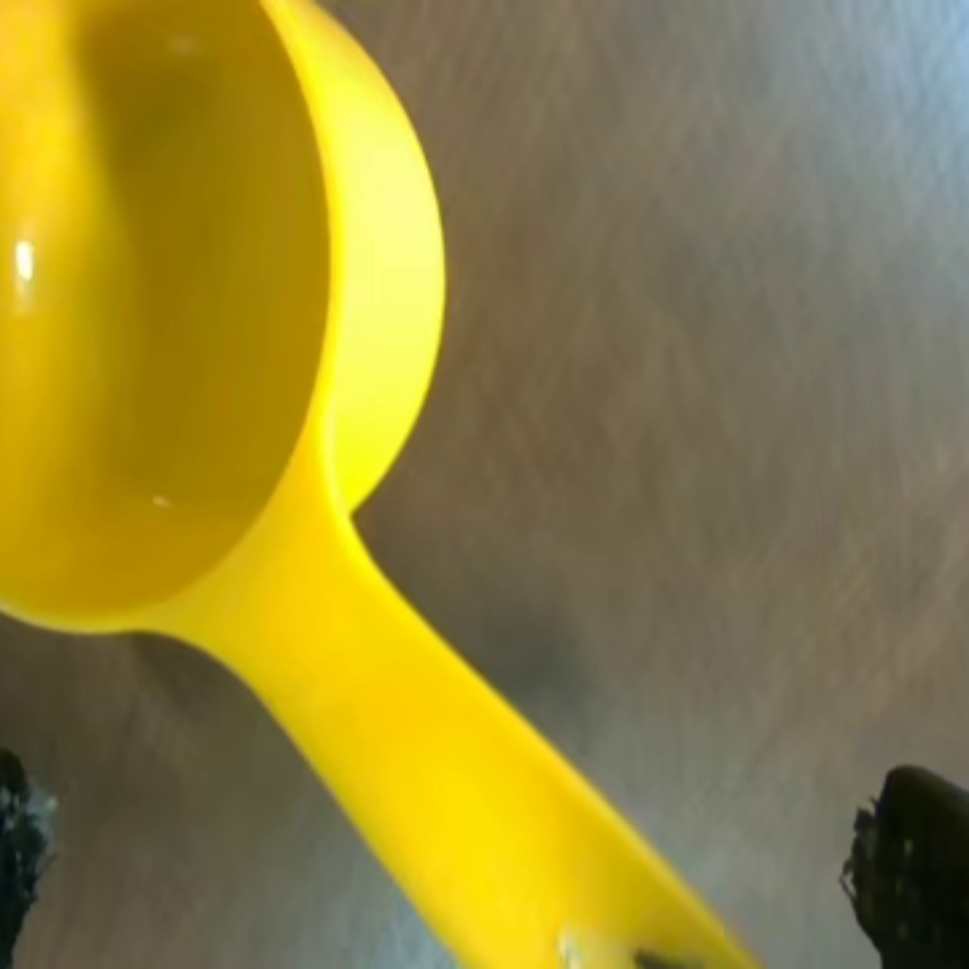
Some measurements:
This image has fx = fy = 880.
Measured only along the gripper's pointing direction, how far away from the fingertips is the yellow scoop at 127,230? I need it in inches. ~1.8 in.
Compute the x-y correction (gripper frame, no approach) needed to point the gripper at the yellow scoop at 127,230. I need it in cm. 4.3 cm to the left; 5.4 cm up.
